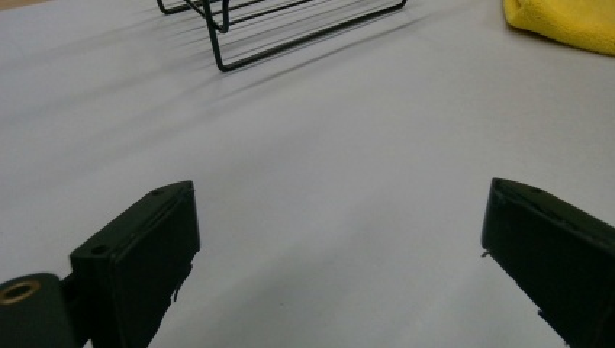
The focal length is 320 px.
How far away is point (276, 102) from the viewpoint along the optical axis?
0.686 feet

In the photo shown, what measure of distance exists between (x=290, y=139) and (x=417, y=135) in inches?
3.07

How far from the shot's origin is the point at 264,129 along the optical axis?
193mm

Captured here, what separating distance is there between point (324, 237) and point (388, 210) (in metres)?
0.04

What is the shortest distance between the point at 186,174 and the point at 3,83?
15.6cm

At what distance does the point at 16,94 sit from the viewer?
20.3 centimetres

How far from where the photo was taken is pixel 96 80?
216 millimetres

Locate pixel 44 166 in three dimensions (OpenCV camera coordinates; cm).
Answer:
(-14.3, -0.5, 16.9)

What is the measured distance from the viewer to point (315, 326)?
0.12 metres

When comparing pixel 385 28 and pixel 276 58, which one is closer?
pixel 276 58

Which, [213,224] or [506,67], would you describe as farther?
[506,67]

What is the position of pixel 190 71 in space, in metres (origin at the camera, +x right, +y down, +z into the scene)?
(-0.085, -0.074, 0.226)

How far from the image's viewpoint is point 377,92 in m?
0.22

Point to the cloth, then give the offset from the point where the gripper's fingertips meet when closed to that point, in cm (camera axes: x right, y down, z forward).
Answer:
[566, 22], offset (20.7, -13.5, 14.9)

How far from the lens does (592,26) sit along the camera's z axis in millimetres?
261

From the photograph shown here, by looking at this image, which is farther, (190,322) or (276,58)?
(276,58)

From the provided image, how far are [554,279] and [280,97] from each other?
0.18 meters

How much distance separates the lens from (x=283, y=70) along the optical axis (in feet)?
0.76
